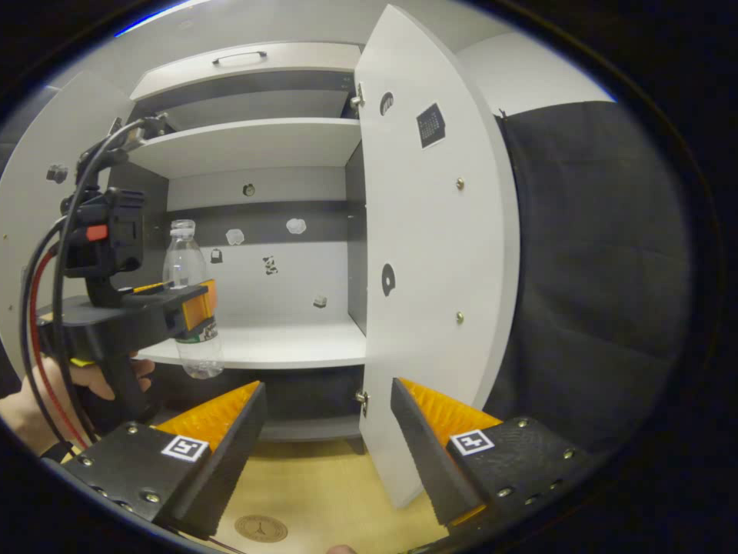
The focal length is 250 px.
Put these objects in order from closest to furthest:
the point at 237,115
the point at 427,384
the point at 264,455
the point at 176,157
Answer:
the point at 427,384 → the point at 176,157 → the point at 264,455 → the point at 237,115

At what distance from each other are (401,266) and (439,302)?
81 millimetres

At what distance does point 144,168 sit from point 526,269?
123.6 centimetres

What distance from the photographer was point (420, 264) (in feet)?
0.72

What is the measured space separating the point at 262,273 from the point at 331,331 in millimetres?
246

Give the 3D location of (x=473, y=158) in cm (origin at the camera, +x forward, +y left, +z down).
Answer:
(13.0, -7.1, -8.4)

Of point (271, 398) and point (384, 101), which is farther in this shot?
point (271, 398)

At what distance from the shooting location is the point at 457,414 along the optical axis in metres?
0.10

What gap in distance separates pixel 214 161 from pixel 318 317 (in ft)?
1.69

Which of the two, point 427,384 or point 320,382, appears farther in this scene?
point 320,382

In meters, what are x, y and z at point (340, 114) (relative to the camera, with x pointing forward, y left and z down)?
(0.542, 0.051, -0.516)

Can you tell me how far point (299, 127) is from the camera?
1.144ft

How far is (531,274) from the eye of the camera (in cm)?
78.8

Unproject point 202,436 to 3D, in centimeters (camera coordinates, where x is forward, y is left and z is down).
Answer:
(6.3, 6.5, 7.7)

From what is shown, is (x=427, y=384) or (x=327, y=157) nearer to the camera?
(x=427, y=384)

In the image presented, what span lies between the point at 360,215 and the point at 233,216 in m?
0.33

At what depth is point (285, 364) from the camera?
335mm

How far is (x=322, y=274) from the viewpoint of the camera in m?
0.62

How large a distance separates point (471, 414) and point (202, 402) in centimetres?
61.8

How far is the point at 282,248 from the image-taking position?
1.900ft

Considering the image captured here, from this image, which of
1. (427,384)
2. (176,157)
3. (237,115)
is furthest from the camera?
(237,115)

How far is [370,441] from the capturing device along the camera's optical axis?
34.9 cm

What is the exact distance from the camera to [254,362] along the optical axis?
0.32 metres
